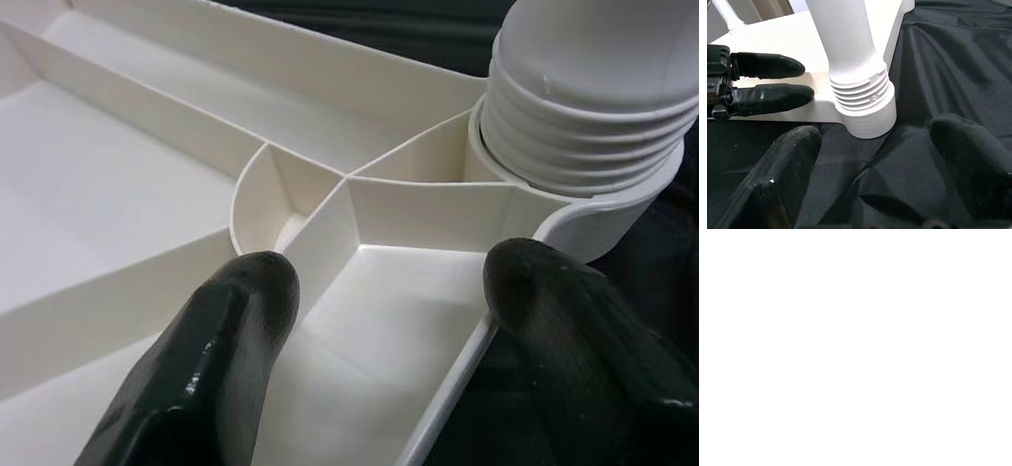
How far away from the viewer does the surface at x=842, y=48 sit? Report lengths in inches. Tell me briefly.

5.0 inches or so.

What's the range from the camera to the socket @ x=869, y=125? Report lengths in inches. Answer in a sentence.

It's roughly 6.5 inches from the lens.

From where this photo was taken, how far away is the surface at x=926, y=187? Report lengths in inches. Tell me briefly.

5.1 inches from the camera.

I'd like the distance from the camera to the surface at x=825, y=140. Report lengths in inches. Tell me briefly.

Depth: 7.5 inches.

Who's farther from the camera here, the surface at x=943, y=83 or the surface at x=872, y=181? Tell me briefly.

The surface at x=943, y=83, I'd say.

